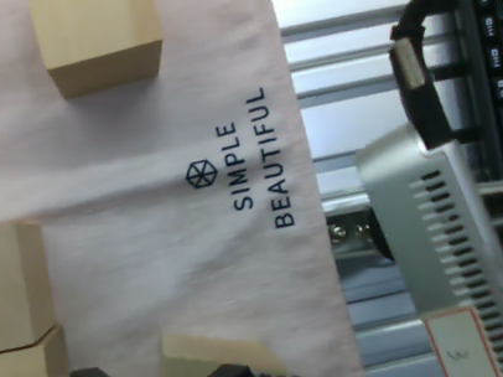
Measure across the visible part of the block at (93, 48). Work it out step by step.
True size ~ 5.9 cm
Edges: (40, 48), (160, 48)
Size in the image = 160 - 40 = 120 px
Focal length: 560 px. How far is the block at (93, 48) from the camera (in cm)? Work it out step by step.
Depth = focal length * true size / size in the image = 560 * 5.9 / 120 = 27.5 cm
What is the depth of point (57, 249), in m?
0.325
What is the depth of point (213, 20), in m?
0.329
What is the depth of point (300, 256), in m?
0.327
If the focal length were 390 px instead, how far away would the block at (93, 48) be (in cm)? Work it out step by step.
Depth = focal length * true size / size in the image = 390 * 5.9 / 120 = 19.2 cm
